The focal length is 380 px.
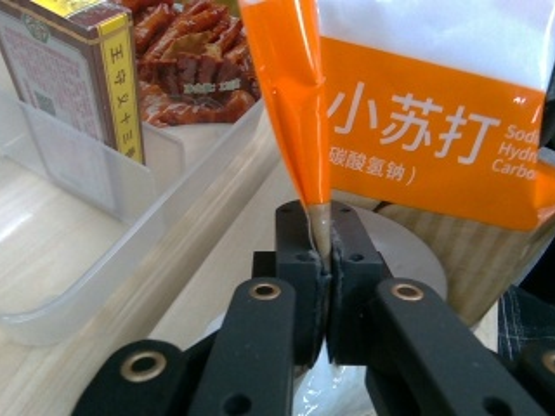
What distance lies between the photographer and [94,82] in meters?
0.16

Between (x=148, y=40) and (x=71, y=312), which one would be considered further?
(x=148, y=40)

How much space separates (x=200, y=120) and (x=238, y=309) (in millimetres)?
254

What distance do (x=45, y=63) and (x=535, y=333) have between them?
14.08 inches

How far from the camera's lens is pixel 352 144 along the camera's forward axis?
105 mm

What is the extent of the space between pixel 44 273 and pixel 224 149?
0.12 metres

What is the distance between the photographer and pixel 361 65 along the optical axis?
9.0 cm

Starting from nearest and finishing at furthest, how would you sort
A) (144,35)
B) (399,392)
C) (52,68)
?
1. (399,392)
2. (52,68)
3. (144,35)

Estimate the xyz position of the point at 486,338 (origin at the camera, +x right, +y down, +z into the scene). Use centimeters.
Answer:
(13.2, 8.3, 23.6)

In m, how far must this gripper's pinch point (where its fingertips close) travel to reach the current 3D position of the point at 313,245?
0.03

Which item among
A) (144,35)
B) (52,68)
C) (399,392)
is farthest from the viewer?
(144,35)

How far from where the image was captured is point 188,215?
24.8cm

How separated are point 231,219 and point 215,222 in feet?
0.04

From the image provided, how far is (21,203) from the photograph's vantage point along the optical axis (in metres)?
0.23

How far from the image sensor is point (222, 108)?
29.3 cm

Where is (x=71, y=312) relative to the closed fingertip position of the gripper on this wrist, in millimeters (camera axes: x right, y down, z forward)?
(-102, 39, 54)

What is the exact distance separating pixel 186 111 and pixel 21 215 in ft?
0.43

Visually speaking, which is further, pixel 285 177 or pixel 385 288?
pixel 285 177

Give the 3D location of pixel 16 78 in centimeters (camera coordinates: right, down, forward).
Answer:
(-12.5, -6.2, 17.9)

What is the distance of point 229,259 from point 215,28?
0.15 metres

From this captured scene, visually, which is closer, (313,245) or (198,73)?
(313,245)

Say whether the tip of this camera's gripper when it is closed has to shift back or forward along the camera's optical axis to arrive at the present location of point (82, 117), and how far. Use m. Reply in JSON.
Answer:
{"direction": "forward", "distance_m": 0.065}

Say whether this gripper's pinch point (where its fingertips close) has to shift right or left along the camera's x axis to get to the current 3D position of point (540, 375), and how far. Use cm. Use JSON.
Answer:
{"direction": "right", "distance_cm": 2.8}

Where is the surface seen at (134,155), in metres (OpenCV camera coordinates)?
(-0.079, -0.029, 0.207)

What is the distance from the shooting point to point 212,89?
0.27 metres

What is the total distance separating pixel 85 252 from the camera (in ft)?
0.71

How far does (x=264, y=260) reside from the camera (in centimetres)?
9.1
